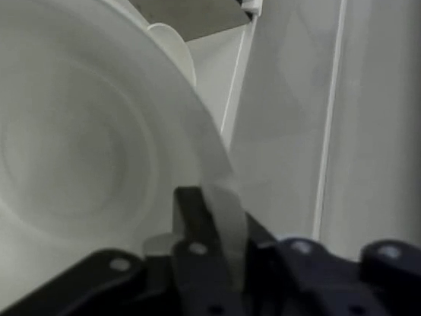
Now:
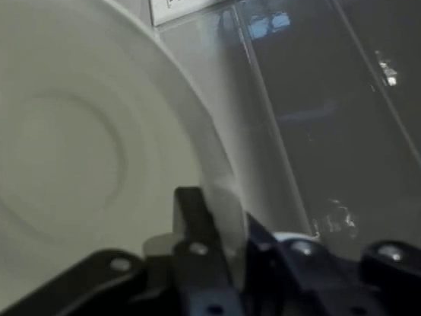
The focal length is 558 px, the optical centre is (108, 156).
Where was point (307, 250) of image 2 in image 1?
on the gripper
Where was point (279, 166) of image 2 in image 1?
out of view
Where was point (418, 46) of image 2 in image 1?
out of view
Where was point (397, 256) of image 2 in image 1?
on the gripper
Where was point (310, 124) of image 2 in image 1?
out of view
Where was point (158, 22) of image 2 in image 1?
out of view
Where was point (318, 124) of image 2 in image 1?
out of view
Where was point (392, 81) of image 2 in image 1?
out of view
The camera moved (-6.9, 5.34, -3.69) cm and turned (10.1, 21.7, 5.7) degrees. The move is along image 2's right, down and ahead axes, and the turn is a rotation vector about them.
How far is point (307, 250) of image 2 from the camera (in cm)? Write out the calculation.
Match in image 1: it moves with the camera, so can't triangulate
Depth by eye ≈ 13.0 cm
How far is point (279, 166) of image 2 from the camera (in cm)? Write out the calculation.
Match in image 1: out of view, so can't triangulate
Depth by eye ≈ 54.0 cm
